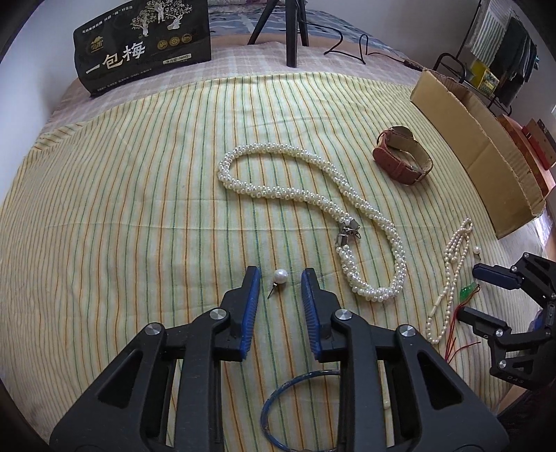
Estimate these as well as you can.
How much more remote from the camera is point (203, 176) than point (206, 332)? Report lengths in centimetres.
Around 8.5cm.
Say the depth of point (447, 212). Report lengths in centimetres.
Around 15.9cm.
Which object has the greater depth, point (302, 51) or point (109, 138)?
Point (302, 51).
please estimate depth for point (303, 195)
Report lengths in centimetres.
Around 14.7cm.
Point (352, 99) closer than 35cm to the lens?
Yes.
